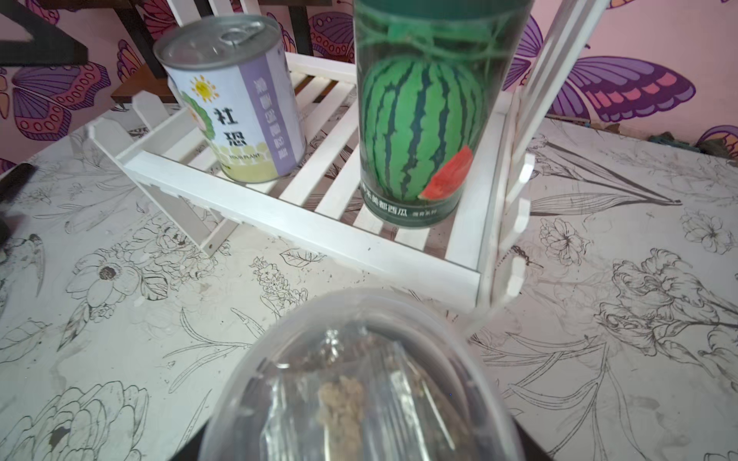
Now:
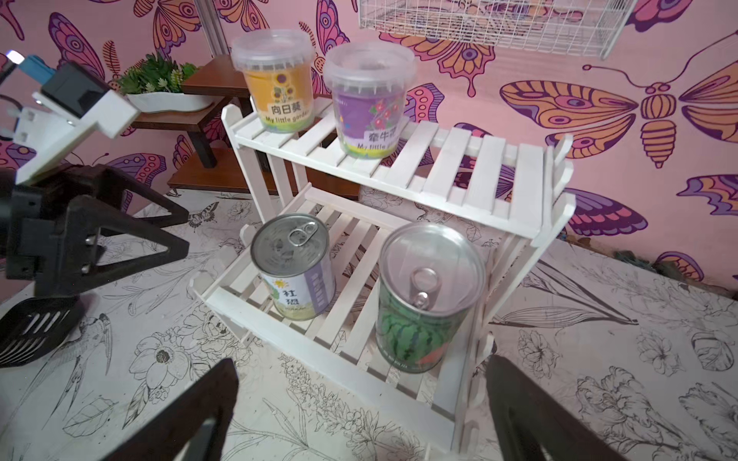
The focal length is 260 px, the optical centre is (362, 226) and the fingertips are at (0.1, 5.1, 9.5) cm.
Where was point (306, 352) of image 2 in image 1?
[262, 210]
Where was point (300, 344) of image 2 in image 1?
[253, 202]
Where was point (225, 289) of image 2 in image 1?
[154, 154]
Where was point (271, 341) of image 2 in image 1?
[214, 203]
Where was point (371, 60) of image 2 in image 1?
out of view
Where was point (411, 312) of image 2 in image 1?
[411, 18]
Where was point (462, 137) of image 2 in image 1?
out of view
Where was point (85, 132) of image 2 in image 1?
out of view
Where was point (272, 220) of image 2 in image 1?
[194, 26]
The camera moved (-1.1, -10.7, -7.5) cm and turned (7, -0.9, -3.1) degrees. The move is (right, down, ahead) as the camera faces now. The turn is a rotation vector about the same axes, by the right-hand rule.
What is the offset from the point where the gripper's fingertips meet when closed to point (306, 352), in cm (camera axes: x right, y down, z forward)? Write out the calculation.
In image 1: (262, 210)
Lens distortion: small, but non-square pixels can throw off triangulation
Estimated depth ~ 25.4 cm
Right of the camera ~ -5.5 cm
Down from the camera ~ 11.5 cm
From the fingertips = (right, down, depth) - fingertips = (-5.5, 11.5, 25.4) - (0.1, 5.1, 9.5) = (-5.6, 6.4, 15.9) cm
Between the fingers? no
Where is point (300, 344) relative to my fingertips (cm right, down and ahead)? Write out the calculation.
In image 1: (253, 202)
Lens distortion: small, but non-square pixels can throw off triangulation
Estimated depth ~ 25.9 cm
Right of the camera ~ -6.2 cm
Down from the camera ~ 11.0 cm
From the fingertips = (right, down, depth) - fingertips = (-6.2, 11.0, 25.9) - (0.1, 5.1, 9.5) = (-6.3, 5.9, 16.4) cm
Between the fingers? no
